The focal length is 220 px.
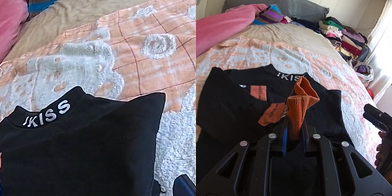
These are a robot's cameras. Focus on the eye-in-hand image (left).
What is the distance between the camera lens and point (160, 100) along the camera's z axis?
0.22m

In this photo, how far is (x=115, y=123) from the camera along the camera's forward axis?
0.23m

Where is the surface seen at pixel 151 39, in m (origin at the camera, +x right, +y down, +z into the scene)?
(0.091, -0.101, 0.353)

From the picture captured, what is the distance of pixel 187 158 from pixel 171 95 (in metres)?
0.09

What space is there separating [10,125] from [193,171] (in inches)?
11.87

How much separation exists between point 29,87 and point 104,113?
24.6 centimetres

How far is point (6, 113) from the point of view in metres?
0.44

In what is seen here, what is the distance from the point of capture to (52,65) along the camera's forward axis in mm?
460

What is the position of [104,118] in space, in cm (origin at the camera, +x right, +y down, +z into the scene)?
(0.7, 2.3, 24.2)

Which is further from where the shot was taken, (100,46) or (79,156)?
(100,46)

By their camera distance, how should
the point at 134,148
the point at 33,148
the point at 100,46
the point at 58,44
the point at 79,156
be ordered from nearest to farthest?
the point at 134,148, the point at 79,156, the point at 33,148, the point at 100,46, the point at 58,44

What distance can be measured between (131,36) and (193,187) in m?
0.35

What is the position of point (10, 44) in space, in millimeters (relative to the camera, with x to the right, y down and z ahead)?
(-354, -226, 817)

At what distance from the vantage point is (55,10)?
0.89 metres

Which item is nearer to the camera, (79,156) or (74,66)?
(79,156)

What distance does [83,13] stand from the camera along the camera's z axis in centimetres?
66.4

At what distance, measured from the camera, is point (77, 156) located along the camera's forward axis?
24.1 cm

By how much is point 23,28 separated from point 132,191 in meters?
0.99

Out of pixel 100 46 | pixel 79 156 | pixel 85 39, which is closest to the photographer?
pixel 79 156

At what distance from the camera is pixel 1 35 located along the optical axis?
779 millimetres

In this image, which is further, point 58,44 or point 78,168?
point 58,44

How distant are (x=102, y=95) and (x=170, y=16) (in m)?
0.22

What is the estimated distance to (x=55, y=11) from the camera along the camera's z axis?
2.893 ft
